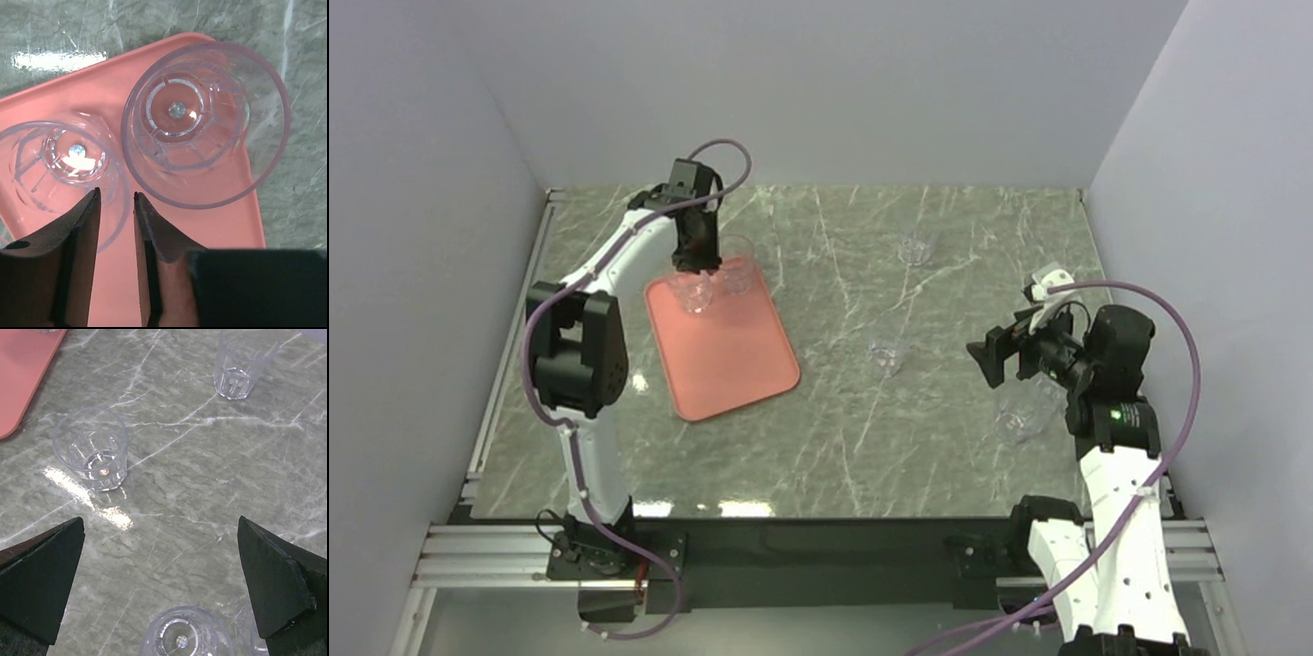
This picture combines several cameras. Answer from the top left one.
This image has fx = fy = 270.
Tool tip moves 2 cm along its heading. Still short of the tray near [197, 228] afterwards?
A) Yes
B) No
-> A
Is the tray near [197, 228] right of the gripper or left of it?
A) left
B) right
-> B
